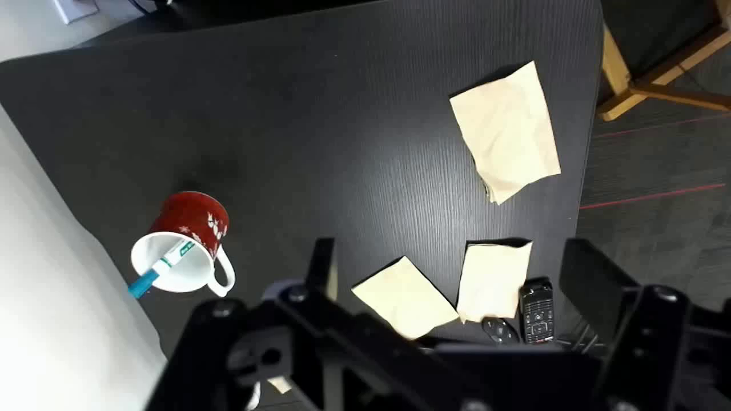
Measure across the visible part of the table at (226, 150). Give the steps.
Actual span ~ 71.3 cm
Edges: (24, 140), (584, 168)
Span in the image = sqrt((584 - 24)**2 + (168 - 140)**2) = 561 px
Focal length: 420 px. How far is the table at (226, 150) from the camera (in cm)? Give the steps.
Distance from the camera = focal length * actual span / span in the image = 420 * 71.3 / 561 = 53.4 cm
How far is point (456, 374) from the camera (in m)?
0.077
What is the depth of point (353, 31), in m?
0.459
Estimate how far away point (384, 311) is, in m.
0.714
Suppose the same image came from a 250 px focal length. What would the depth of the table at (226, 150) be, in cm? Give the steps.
Distance from the camera = focal length * actual span / span in the image = 250 * 71.3 / 561 = 31.8 cm
